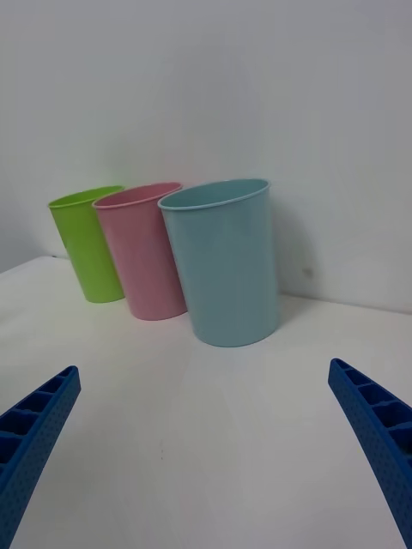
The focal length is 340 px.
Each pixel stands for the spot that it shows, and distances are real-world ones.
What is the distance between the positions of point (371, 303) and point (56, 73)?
795 mm

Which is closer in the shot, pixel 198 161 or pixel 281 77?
pixel 281 77

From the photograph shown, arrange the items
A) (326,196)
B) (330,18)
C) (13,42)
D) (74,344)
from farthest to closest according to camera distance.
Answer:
(13,42)
(74,344)
(326,196)
(330,18)

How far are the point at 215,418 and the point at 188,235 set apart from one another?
0.753ft

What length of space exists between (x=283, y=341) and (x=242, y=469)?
0.210 m

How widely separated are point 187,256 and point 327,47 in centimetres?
31.7

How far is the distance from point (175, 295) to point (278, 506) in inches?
14.91

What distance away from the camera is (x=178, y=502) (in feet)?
1.025

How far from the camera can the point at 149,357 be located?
1.734 ft

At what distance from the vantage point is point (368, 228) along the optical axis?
1.585 ft

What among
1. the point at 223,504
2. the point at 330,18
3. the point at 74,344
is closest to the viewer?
the point at 223,504

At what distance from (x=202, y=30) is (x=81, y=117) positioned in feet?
1.220

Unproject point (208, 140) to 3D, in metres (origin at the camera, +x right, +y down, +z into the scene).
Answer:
(0.010, -0.236, 0.580)

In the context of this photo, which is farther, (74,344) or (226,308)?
(74,344)

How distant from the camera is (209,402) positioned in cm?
41.9

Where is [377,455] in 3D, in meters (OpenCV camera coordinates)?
(0.053, 0.054, 0.101)

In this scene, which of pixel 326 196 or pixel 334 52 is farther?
pixel 326 196

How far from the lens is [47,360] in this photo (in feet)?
1.877

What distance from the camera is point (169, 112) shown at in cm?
60.4

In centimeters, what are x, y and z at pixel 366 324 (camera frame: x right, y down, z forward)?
(24.4, 7.1, 49.9)

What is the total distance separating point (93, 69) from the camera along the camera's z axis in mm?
667

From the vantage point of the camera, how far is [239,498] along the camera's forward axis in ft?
1.002

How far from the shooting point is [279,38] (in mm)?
442
